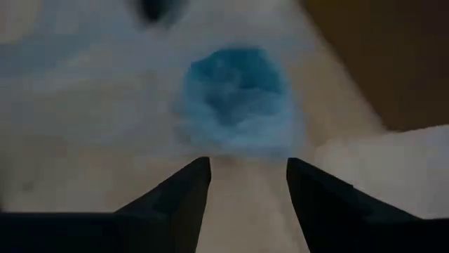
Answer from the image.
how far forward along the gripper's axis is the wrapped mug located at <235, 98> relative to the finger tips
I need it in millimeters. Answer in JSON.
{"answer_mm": 206}

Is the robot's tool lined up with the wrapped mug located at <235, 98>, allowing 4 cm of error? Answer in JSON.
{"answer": true}

